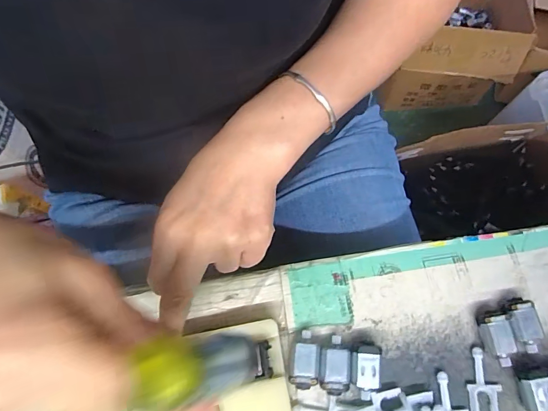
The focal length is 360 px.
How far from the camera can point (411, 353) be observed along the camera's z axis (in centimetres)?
23.1

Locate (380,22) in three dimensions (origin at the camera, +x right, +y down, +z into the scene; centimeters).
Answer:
(7.4, -12.6, 24.2)

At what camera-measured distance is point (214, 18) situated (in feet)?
0.593

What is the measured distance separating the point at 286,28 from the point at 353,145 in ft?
0.571

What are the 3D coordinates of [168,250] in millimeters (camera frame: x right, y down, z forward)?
(-60, 26, 210)

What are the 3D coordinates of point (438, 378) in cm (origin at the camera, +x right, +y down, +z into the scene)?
(10.6, 11.2, 22.1)

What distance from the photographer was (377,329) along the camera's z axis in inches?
9.34

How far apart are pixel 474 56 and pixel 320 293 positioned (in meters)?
0.922

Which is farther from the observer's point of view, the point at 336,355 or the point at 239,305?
the point at 239,305

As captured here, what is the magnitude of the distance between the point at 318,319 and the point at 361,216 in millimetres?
105

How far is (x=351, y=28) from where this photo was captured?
242 mm

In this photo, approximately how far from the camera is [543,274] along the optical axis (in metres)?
0.239

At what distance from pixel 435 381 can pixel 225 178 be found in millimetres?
187

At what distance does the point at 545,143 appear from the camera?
588 millimetres

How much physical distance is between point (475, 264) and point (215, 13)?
0.231 metres

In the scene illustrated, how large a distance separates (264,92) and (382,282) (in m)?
0.154

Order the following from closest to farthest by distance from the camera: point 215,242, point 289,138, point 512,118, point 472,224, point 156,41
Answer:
point 156,41
point 215,242
point 289,138
point 472,224
point 512,118

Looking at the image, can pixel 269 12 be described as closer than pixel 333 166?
Yes

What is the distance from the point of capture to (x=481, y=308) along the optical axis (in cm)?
23.7

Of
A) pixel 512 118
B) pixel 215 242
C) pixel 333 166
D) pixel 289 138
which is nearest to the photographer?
pixel 215 242

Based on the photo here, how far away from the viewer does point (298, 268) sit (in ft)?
0.842

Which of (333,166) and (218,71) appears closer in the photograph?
(218,71)

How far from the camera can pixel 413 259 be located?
25.1 centimetres
